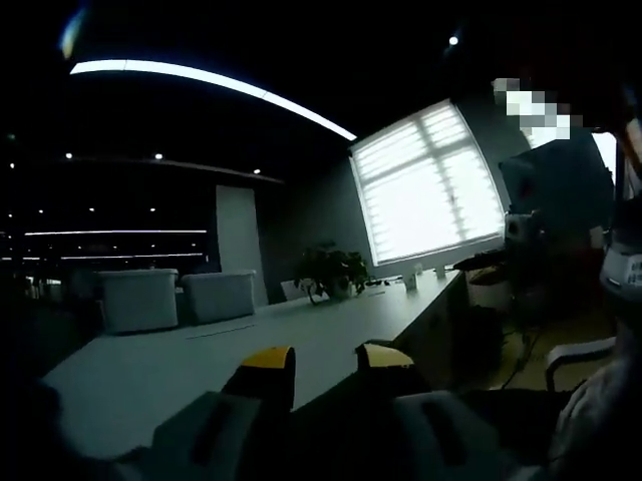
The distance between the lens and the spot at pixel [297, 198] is one hundred forty-four inches.
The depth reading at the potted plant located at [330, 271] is forty-six inches.
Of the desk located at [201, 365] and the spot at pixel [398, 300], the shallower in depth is the desk located at [201, 365].
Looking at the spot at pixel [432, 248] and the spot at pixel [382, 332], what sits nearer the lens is the spot at pixel [382, 332].
